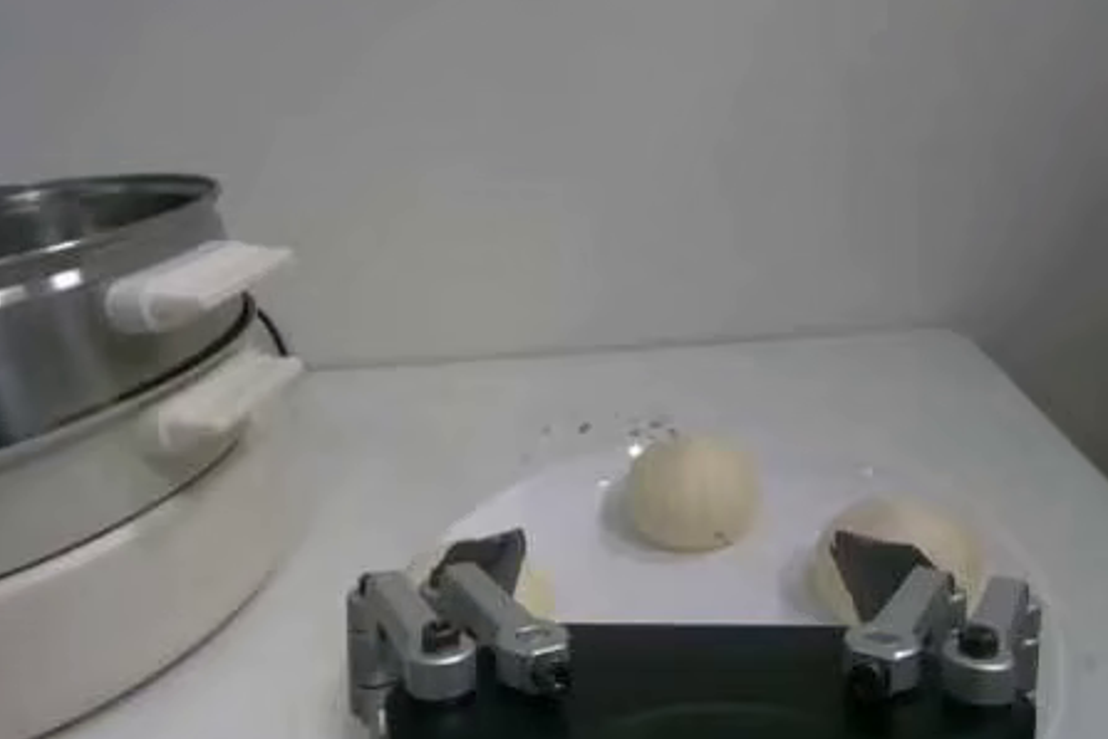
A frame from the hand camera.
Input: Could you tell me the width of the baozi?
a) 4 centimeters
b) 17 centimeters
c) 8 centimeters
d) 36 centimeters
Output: c) 8 centimeters
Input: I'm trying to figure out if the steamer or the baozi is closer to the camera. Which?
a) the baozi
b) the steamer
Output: b) the steamer
